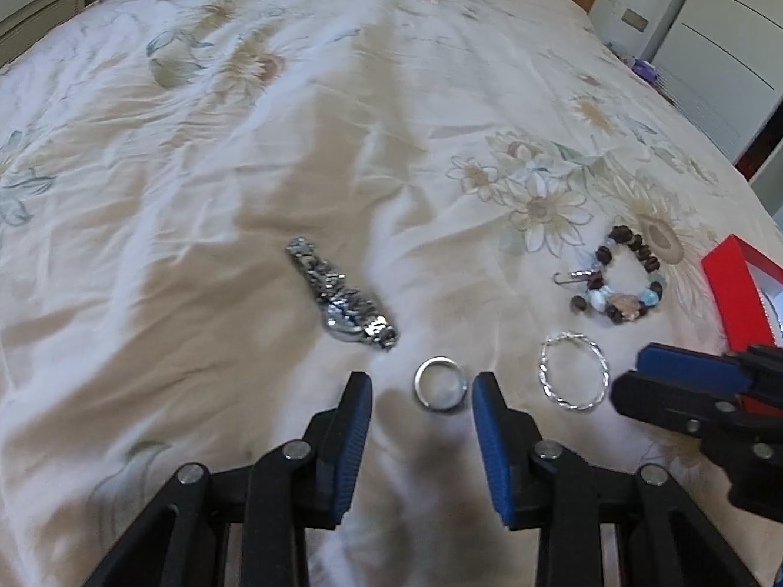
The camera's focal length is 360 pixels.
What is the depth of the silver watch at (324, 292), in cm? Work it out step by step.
Physical size ≈ 5.5 cm
Endpoints: (289, 259), (387, 350)
Size in the image = √((387 − 289)² + (350 − 259)²) = 134 px
Distance = focal length × physical size ÷ size in the image = 360 × 5.5 ÷ 134 = 14.8 cm
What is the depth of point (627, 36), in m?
1.358
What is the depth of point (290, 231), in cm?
14.3
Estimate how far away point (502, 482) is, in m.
0.075
